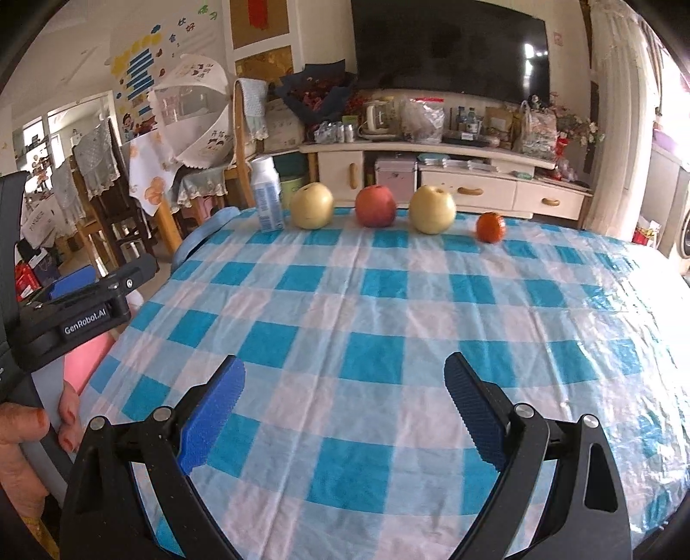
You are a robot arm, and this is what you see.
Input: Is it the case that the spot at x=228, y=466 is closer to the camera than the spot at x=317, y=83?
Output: yes
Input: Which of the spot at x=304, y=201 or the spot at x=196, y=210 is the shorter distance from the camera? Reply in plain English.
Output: the spot at x=304, y=201
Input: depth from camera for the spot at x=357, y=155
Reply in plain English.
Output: 127.9 centimeters or so.
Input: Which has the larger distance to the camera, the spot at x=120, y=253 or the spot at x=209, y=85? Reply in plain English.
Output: The spot at x=120, y=253.
